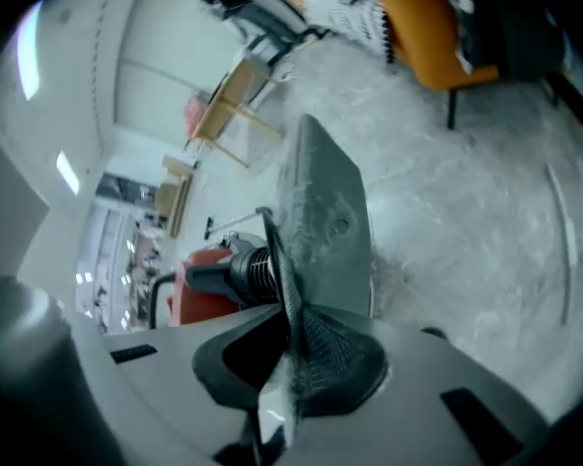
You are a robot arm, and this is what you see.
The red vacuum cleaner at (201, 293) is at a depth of 13.3 centimeters.
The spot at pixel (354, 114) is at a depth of 52.1 centimeters.
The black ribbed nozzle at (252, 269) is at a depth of 12.4 centimeters.
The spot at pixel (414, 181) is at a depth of 35.4 centimeters.
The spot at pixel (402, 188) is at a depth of 37.6 centimeters.
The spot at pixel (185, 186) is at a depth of 368.2 centimeters.
